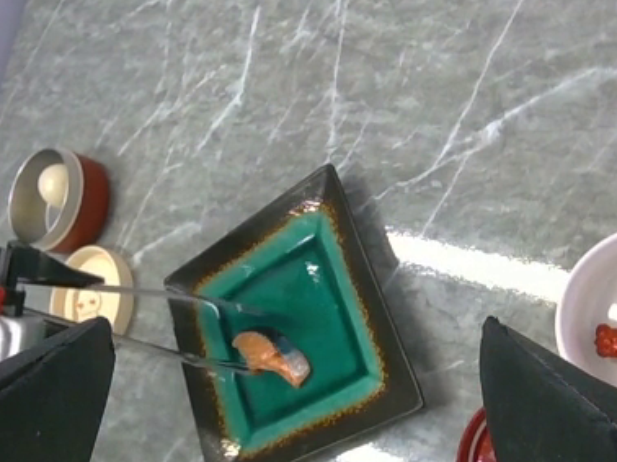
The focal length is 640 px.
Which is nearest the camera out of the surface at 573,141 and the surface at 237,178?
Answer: surface at 573,141
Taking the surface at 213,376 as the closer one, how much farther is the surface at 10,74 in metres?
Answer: 0.351
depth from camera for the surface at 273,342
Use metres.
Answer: 0.523
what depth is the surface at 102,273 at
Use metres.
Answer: 0.680
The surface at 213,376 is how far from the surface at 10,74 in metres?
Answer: 0.595
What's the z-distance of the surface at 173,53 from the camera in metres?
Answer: 0.706
